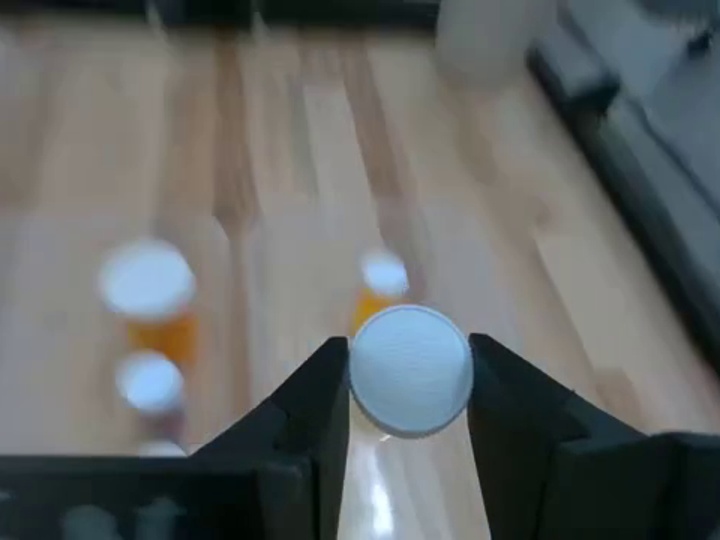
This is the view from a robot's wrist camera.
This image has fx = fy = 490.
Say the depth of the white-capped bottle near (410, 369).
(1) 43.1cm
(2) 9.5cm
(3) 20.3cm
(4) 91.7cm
(2) 9.5cm
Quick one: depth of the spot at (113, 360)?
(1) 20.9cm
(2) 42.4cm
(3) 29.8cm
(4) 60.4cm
(3) 29.8cm
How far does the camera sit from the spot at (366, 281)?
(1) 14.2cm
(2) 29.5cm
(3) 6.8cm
(2) 29.5cm
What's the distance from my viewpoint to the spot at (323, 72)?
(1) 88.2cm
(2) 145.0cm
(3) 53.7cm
(3) 53.7cm
